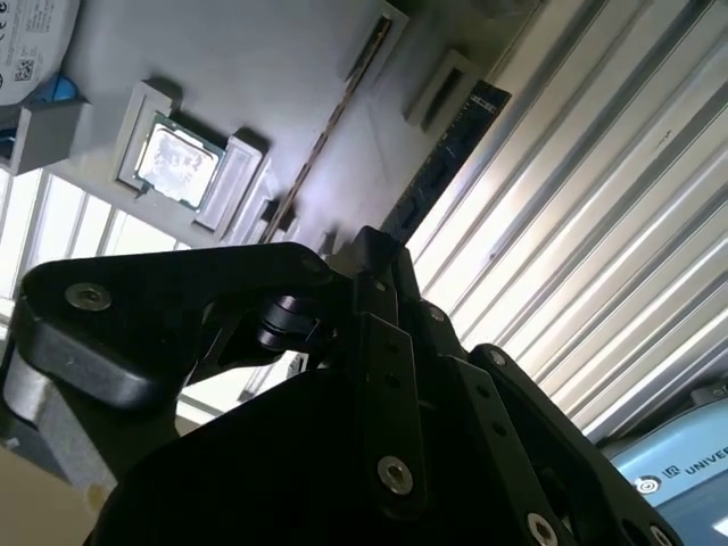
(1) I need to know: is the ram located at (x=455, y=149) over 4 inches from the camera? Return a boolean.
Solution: true
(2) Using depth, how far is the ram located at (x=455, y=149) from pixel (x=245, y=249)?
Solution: approximately 3.0 inches
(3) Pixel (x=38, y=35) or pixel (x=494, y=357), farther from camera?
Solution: pixel (x=38, y=35)
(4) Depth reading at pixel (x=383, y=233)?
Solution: approximately 5.8 inches
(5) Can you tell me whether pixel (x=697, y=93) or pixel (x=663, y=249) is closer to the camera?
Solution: pixel (x=697, y=93)
